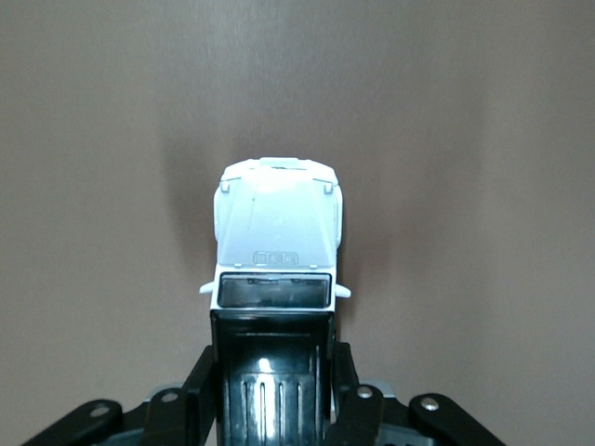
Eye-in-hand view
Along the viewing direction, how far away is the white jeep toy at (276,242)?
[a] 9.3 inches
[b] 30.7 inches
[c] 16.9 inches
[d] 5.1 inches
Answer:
d
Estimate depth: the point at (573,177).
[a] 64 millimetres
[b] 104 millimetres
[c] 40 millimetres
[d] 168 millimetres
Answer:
d
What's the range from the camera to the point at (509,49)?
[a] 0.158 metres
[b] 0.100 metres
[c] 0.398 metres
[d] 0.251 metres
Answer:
a
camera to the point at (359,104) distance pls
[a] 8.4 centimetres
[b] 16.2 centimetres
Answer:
b
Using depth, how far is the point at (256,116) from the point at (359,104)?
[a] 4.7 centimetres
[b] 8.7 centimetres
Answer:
a
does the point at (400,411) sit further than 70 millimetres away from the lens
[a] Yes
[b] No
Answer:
a
